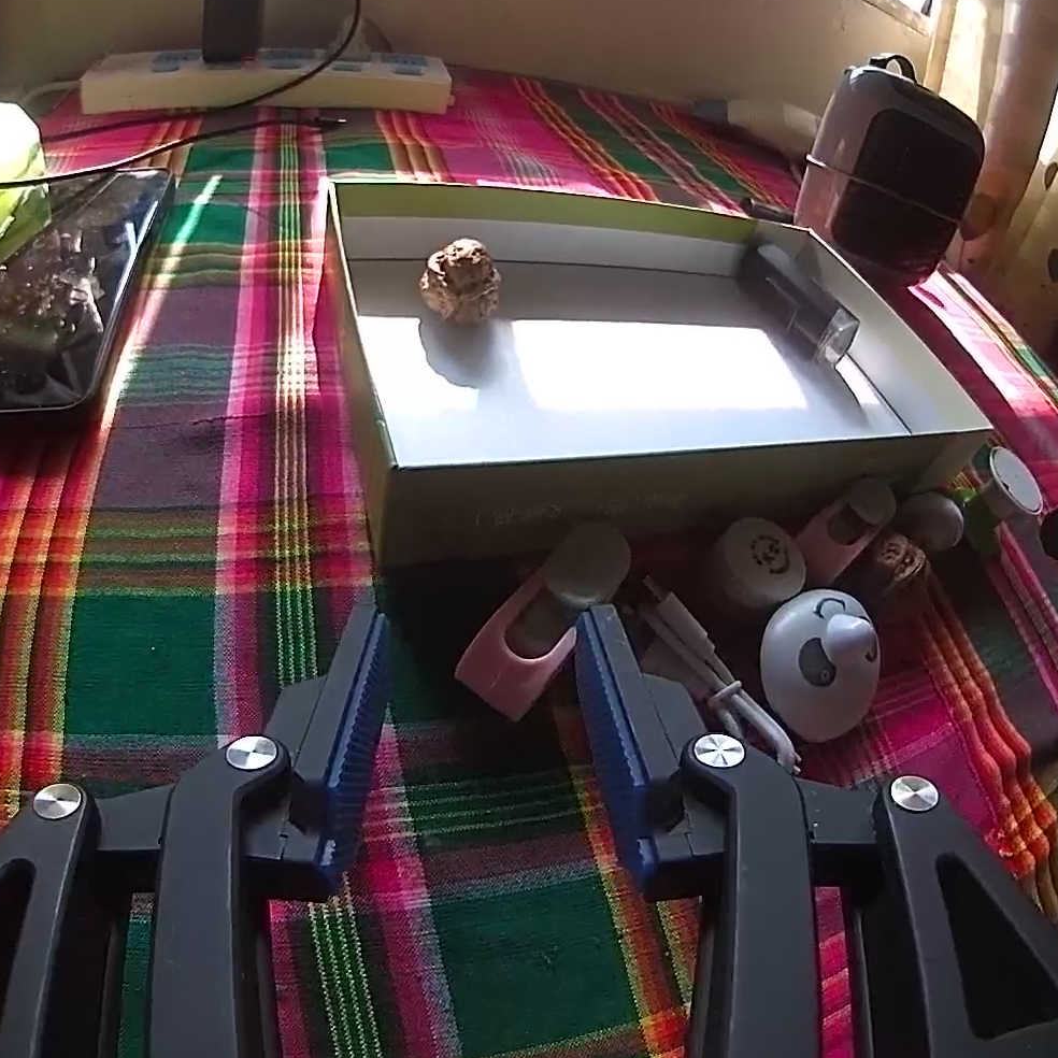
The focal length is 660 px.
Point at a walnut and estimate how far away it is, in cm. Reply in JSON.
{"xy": [460, 281], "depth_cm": 21.6}
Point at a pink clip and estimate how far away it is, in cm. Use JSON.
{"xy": [509, 678], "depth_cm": 13.1}
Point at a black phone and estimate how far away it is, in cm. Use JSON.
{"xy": [25, 349], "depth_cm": 17.5}
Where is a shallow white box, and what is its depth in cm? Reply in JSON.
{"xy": [628, 388], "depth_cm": 22.9}
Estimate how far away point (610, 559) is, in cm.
15.1
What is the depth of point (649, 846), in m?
0.07
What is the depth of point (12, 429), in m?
0.16
